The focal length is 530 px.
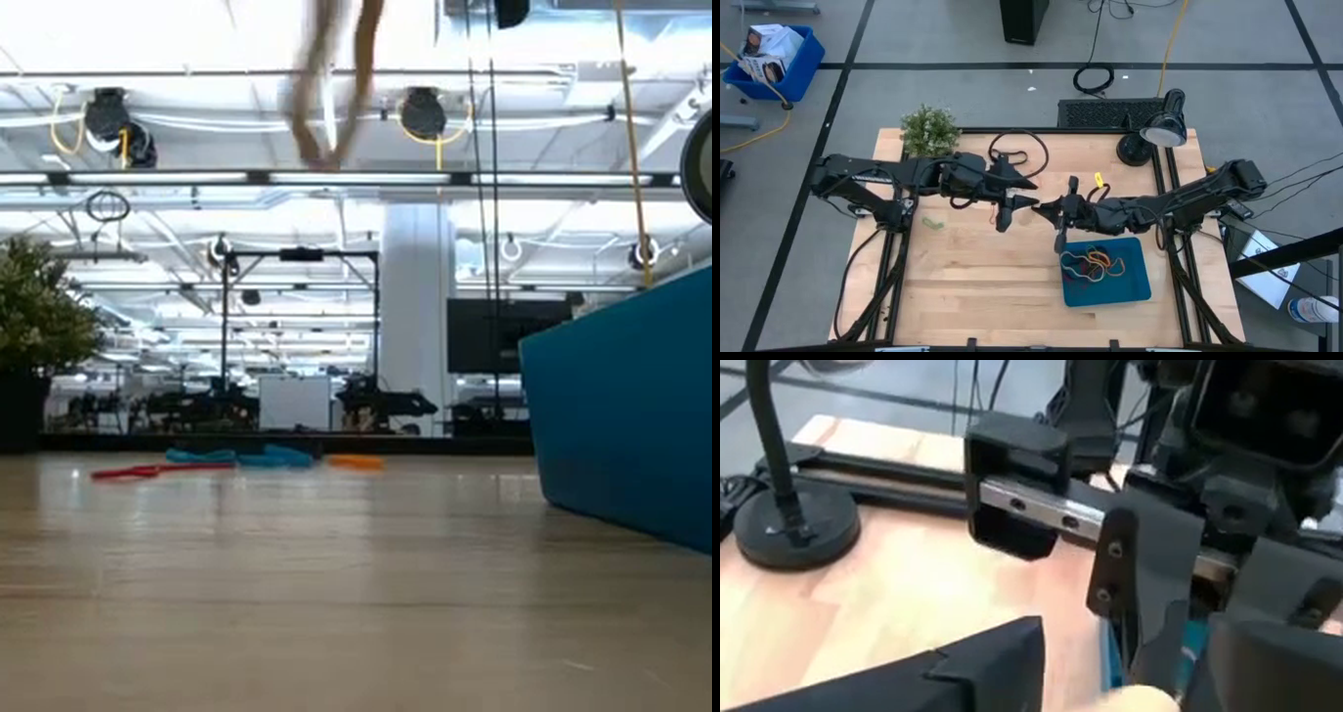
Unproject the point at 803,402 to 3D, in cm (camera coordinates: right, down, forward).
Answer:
(-101.1, -59.3, 243.8)

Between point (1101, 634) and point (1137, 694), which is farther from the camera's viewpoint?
point (1101, 634)

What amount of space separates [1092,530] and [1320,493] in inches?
3.08

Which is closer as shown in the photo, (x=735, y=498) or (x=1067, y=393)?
(x=1067, y=393)

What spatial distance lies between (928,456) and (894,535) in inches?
6.34

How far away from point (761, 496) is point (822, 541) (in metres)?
0.108

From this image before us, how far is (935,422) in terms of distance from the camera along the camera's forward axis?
2.405 m

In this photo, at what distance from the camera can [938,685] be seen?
0.061m

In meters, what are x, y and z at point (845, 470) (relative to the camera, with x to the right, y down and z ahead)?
(-0.234, -0.084, 0.692)

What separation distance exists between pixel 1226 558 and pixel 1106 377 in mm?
392

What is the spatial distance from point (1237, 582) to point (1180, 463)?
4.7cm

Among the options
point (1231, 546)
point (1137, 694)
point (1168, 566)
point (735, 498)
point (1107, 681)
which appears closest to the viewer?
point (1137, 694)

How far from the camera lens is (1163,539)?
15.4cm

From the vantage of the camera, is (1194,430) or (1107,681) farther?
(1107,681)

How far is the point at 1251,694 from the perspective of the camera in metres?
0.088

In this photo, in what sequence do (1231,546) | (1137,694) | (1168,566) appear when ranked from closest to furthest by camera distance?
(1137,694)
(1168,566)
(1231,546)

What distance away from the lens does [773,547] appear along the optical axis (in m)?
0.562

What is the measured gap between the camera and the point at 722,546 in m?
0.594

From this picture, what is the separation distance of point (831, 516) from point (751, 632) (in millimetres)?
148

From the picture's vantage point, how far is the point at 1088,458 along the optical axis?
1.873 feet

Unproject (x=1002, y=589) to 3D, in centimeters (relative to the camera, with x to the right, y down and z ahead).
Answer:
(-3.1, 5.8, 58.0)

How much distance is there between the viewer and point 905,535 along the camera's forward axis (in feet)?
2.069

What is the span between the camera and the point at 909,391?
8.554 feet
